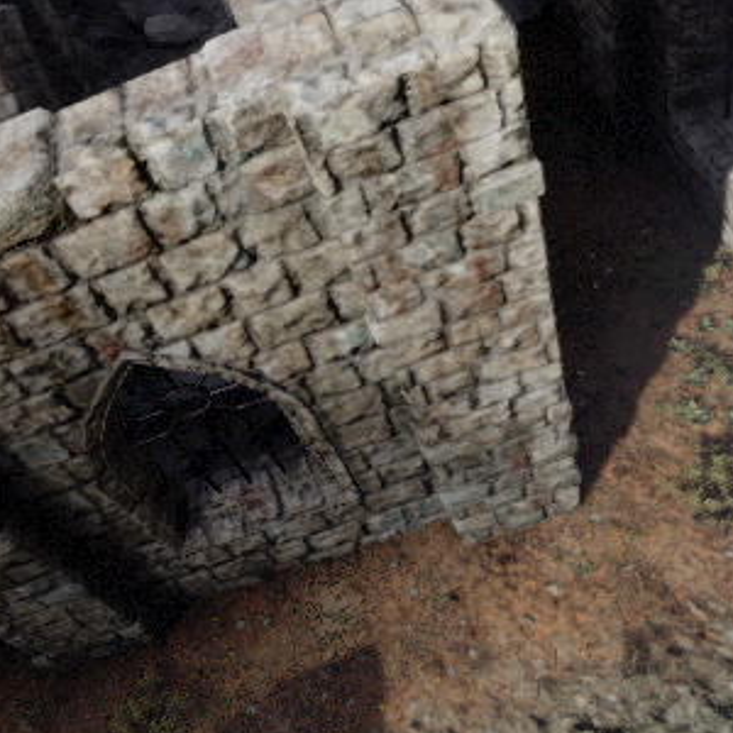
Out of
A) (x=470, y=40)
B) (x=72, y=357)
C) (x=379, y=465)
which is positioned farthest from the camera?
(x=379, y=465)

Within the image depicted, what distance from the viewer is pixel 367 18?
174 inches

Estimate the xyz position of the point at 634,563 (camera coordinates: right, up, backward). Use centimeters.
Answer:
(257, -187, -896)

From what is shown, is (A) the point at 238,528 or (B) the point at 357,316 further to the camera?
(A) the point at 238,528

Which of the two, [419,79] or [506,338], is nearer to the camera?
[419,79]

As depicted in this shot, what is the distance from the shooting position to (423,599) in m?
9.20

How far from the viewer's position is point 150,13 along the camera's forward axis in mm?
16422

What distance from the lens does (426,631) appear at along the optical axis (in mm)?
9042

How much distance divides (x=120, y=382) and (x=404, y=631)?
4.53m

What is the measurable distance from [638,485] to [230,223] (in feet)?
19.7

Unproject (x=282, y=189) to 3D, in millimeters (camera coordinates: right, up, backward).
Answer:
(-558, 1164, -4993)

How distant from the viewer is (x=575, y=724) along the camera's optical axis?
8326 mm

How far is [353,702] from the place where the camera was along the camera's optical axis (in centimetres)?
880

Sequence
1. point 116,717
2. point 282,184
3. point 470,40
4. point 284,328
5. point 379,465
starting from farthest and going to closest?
point 116,717 → point 379,465 → point 284,328 → point 282,184 → point 470,40

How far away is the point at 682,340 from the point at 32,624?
7.98 meters

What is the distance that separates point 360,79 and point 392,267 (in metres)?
1.53

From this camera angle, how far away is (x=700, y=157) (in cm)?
1021

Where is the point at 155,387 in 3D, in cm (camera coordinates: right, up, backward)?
(-303, -28, -1097)

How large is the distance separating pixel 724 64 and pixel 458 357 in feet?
20.4

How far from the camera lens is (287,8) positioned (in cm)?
467

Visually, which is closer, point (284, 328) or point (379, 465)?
point (284, 328)

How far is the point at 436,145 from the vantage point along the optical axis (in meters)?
4.60

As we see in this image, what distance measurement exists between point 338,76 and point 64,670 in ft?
26.9
